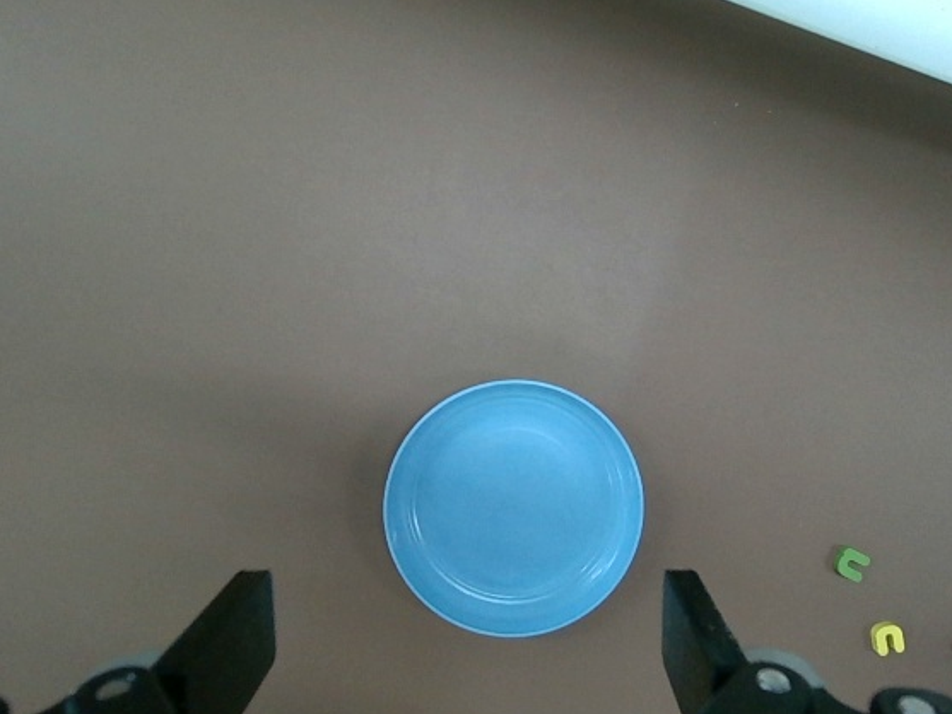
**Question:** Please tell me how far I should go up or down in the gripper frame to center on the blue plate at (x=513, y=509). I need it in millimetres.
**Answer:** down by 108 mm

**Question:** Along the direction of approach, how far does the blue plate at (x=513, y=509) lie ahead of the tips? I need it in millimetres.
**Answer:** 349 mm

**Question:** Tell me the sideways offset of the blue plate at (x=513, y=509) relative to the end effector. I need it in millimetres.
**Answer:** right by 12 mm

